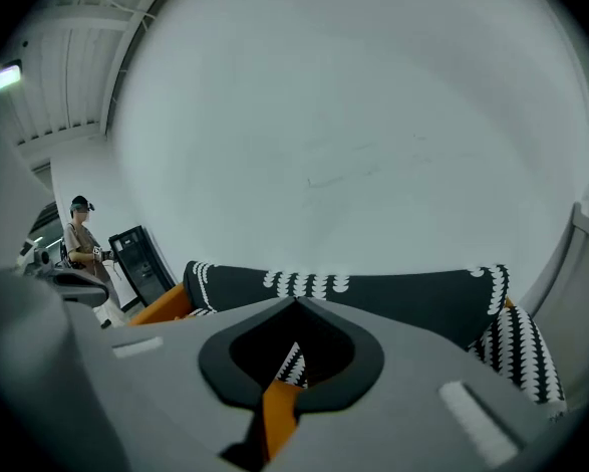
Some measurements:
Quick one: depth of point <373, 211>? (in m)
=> 0.339 m
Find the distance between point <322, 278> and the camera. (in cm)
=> 46.1 cm
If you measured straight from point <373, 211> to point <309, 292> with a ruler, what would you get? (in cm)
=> 30.4 cm
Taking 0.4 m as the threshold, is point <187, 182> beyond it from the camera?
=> Yes
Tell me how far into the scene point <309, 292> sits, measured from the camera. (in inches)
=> 18.2 in
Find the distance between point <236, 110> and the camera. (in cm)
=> 37.5 cm
